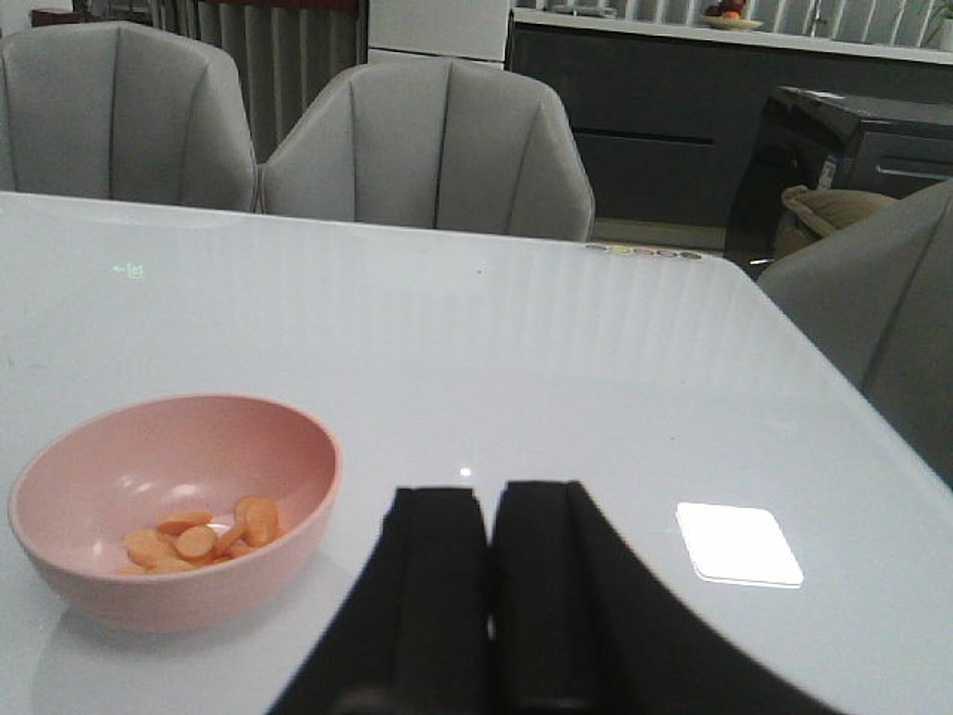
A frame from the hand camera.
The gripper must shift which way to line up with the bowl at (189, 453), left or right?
left
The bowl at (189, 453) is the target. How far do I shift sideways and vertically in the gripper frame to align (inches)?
left 5.8 inches; down 4.4 inches
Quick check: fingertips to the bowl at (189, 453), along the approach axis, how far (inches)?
about 9.0 inches
